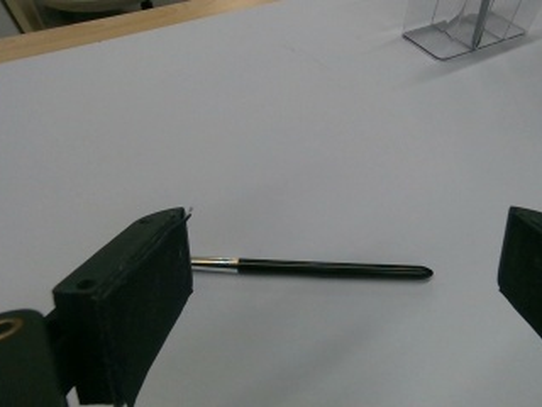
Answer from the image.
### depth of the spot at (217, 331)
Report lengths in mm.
179

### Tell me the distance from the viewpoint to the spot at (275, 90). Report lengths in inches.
11.9

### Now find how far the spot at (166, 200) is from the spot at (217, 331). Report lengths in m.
0.090

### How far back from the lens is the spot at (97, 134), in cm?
27.4

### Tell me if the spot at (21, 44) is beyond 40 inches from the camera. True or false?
false

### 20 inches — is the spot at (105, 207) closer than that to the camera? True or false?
true

